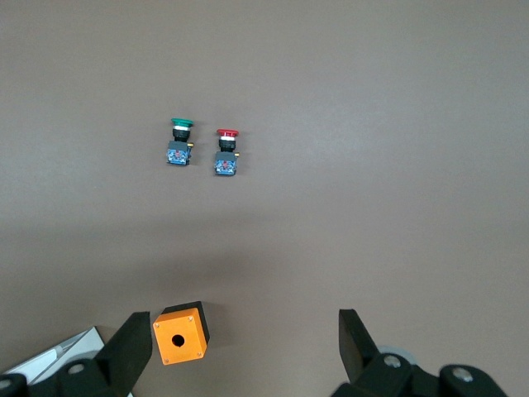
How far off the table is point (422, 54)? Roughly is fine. Approximately 0 cm.
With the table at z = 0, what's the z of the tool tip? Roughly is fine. Approximately 42 cm.
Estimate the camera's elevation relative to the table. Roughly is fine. Approximately 58 cm.
